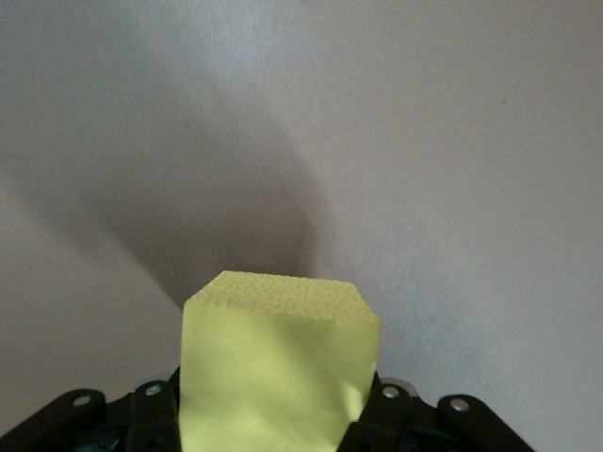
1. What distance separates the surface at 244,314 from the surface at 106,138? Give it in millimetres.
127 millimetres.
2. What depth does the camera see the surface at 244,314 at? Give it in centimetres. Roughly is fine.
11 centimetres.
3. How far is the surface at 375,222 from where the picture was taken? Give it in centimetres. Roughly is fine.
20 centimetres.
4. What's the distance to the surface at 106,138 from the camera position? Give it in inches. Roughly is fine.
7 inches.
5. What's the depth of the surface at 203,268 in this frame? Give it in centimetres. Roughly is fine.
20 centimetres.
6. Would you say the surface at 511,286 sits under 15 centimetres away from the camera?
No.
